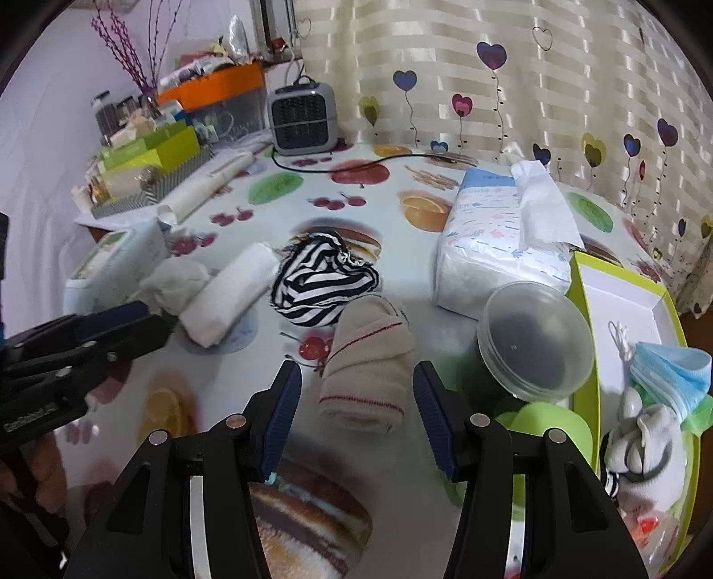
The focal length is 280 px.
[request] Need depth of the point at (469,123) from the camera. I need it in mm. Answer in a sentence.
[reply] Its depth is about 436 mm.
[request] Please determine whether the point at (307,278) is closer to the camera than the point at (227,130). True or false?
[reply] True
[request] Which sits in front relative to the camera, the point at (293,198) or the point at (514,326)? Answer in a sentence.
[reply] That would be the point at (514,326).
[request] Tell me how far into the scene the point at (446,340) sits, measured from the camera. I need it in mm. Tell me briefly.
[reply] 181 mm, roughly.
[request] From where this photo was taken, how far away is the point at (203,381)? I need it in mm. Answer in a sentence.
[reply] Its depth is about 171 mm.
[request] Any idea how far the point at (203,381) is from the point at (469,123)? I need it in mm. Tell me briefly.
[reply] Roughly 600 mm.
